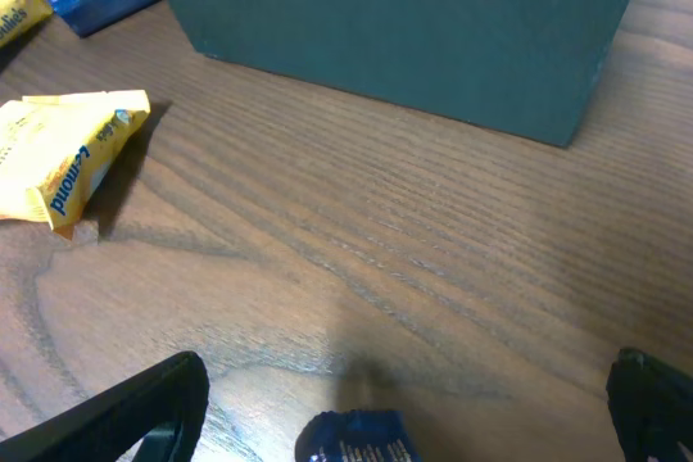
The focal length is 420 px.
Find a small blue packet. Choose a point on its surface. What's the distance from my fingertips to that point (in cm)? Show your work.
Where the fingertips would meet: pixel (403, 382), depth ≈ 9.5 cm
Small blue packet: pixel (358, 435), depth ≈ 11.9 cm
Forward = object depth − fingertip depth = 11.9 − 9.5 = 2.4 cm
Right of the fingertips ≈ -1.3 cm
Down from the fingertips ≈ 2.4 cm
Total distance = √(forward² + right² + down²) = √(2.4² + (-1.3)² + 2.4²) = 3.6 cm
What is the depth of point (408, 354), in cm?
14.8
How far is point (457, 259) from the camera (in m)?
0.164
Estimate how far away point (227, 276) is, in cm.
16.7
